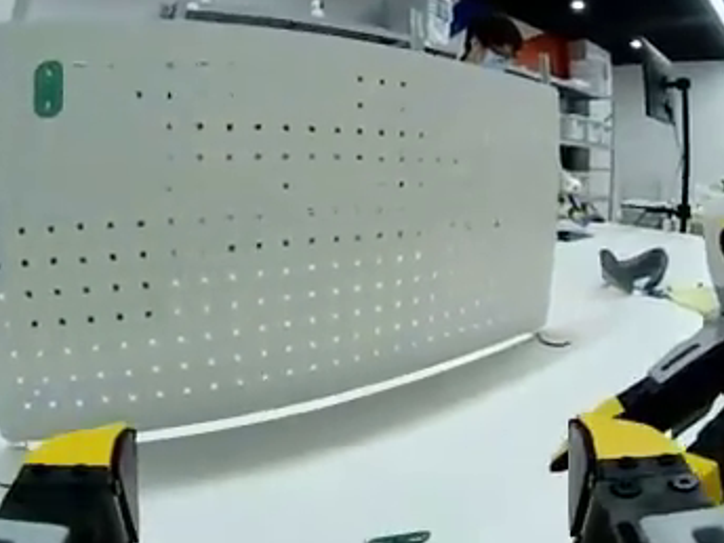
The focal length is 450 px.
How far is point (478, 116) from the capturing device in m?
0.493

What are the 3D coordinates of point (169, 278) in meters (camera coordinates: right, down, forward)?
(-0.161, 0.009, 0.350)

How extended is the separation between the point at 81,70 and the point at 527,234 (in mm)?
559

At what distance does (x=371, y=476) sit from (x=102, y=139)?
1.152 feet

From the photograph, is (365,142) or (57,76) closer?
(57,76)

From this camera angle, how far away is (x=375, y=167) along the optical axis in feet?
1.417

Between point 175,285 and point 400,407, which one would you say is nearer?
point 175,285

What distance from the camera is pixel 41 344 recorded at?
29.9 cm

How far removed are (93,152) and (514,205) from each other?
49.0 cm

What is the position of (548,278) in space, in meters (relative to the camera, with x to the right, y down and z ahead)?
(0.284, 0.016, 0.639)

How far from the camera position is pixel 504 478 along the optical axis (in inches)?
13.38

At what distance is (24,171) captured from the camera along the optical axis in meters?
0.264

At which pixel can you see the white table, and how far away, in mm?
[291,506], 311 mm

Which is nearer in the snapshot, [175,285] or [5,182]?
[5,182]

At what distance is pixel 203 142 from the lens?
0.338 m

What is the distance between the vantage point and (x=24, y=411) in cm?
29.8

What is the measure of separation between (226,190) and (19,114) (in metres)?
0.189

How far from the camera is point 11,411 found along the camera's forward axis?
0.955 feet
